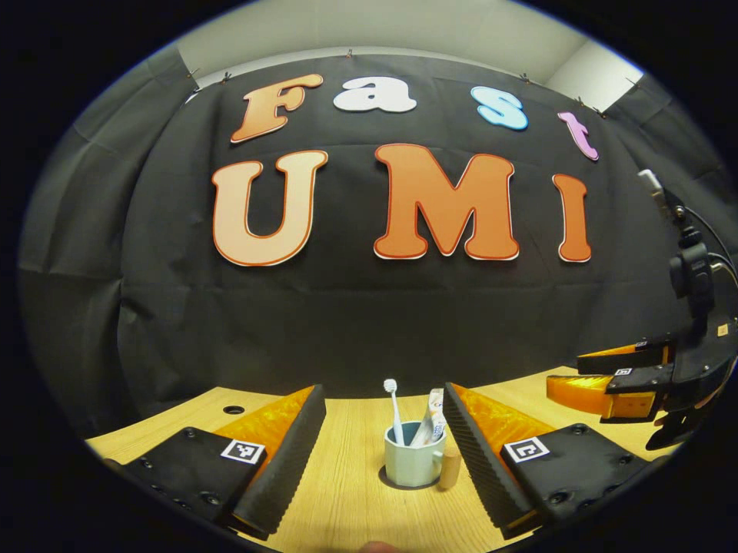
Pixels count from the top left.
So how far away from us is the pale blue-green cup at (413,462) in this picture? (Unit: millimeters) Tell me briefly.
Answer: In this image, the depth of the pale blue-green cup at (413,462) is roughly 216 millimeters.
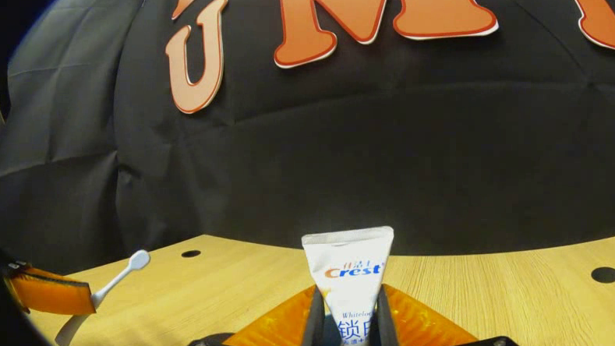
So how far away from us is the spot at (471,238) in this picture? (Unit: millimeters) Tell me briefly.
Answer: In this image, the depth of the spot at (471,238) is roughly 362 millimeters.
